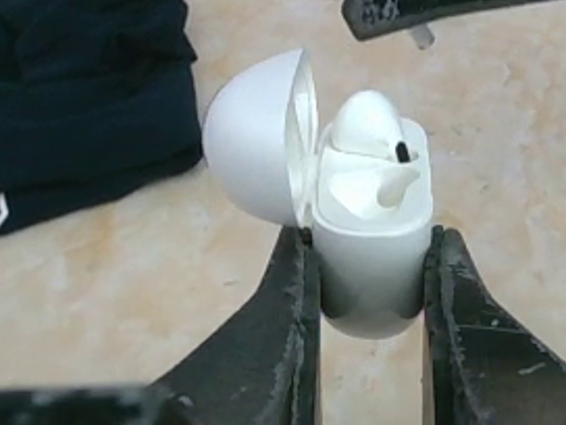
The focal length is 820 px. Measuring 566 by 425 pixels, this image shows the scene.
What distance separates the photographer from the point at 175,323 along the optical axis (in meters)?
0.45

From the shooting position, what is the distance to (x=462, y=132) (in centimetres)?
50.6

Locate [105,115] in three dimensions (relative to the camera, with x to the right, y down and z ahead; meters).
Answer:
(-0.107, -0.059, 0.504)

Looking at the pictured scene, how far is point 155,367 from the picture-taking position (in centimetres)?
42.9

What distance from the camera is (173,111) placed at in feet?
1.68

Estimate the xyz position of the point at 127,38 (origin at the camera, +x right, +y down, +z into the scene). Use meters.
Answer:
(-0.099, -0.112, 0.530)

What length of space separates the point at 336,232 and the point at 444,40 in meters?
0.47

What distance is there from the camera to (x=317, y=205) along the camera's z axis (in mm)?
132

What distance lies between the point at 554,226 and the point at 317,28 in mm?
242

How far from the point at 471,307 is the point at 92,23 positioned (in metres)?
0.47

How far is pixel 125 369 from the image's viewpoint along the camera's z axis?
43.1 centimetres

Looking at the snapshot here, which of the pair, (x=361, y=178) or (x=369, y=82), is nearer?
(x=361, y=178)

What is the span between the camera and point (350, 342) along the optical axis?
9.6 centimetres

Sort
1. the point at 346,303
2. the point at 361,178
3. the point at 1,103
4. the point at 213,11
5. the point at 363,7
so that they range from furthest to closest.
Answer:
the point at 213,11
the point at 1,103
the point at 363,7
the point at 361,178
the point at 346,303

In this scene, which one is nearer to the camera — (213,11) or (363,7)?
(363,7)

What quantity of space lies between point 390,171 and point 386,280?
2.7 cm

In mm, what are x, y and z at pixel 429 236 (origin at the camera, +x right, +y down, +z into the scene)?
(24, 4, 130)

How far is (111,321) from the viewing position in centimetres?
45.2

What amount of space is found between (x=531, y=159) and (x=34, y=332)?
29.9 centimetres

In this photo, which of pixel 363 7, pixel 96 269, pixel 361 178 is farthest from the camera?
pixel 96 269

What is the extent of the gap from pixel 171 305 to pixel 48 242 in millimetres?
93

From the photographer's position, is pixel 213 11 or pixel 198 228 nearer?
pixel 198 228

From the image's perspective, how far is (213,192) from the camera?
1.648ft
